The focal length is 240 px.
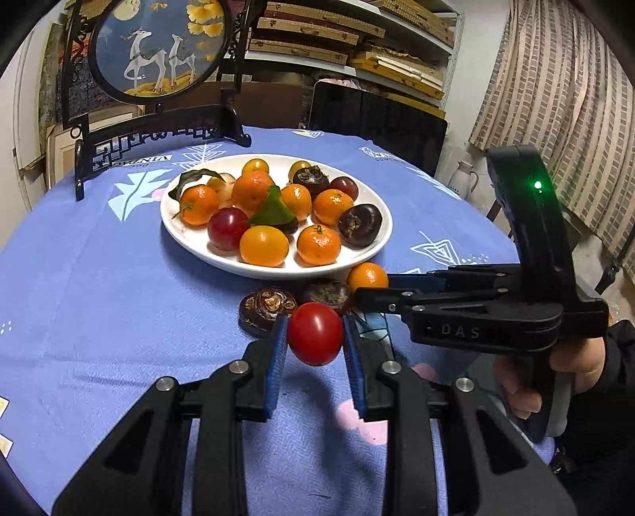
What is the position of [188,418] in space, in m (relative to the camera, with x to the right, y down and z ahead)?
(-0.042, 0.053, 0.061)

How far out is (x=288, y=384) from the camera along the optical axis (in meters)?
0.140

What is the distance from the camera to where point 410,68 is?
42.29 inches

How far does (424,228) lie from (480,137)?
1368 mm

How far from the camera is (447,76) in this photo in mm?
1189

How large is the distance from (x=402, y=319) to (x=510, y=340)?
69mm

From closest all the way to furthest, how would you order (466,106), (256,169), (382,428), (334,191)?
(382,428), (334,191), (256,169), (466,106)

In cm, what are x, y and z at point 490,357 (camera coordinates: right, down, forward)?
(16.6, 9.1, 17.2)

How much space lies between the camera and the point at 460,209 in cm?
42.5

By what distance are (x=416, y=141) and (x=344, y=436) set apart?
1.651m

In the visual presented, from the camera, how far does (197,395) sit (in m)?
0.064

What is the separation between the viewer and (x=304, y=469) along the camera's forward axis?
0.323ft

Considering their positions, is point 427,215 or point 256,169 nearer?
point 256,169

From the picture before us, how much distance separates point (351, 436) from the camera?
0.118 meters

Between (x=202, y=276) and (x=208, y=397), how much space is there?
0.489ft

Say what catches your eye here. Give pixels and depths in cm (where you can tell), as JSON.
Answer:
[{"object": "blue tablecloth", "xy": [99, 298]}, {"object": "red cherry tomato", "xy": [316, 332], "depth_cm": 10.6}]

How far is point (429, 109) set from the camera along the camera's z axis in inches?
49.34

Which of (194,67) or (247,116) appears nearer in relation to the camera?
(194,67)
